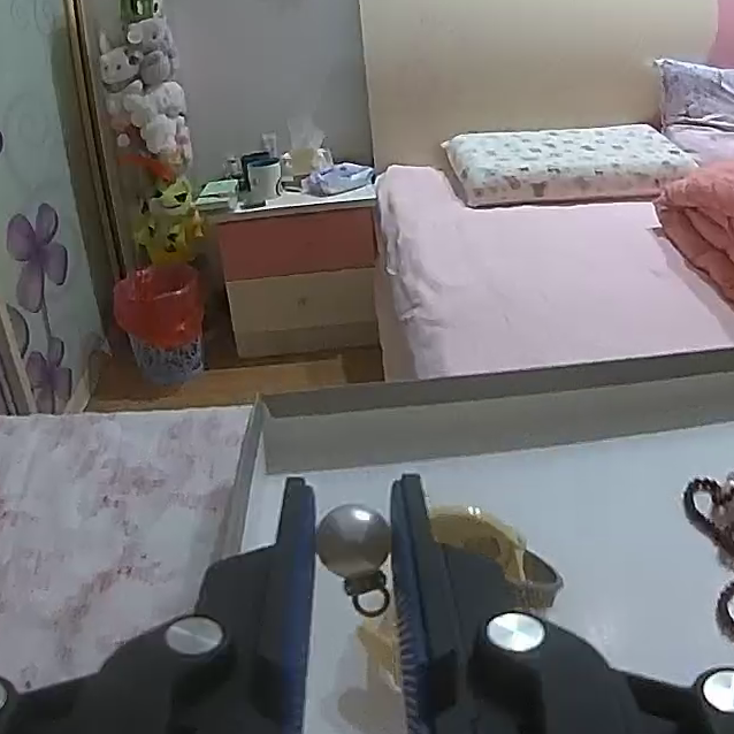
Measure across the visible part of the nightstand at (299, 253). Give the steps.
Real span ~ 45.6 cm
Edge pixels: (292, 193), (311, 351)
Span in pixels = sqrt((311 - 292)**2 + (351 - 193)**2) = 159 px
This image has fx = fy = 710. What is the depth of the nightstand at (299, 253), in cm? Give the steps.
Distance from the camera = focal length * real span / span in pixels = 710 * 45.6 / 159 = 203.6 cm
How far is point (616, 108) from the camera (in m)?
2.02
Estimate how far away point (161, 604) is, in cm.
26.5
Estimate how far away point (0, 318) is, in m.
1.44
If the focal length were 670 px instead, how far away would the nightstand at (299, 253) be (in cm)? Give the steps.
Distance from the camera = focal length * real span / span in pixels = 670 * 45.6 / 159 = 192.2 cm
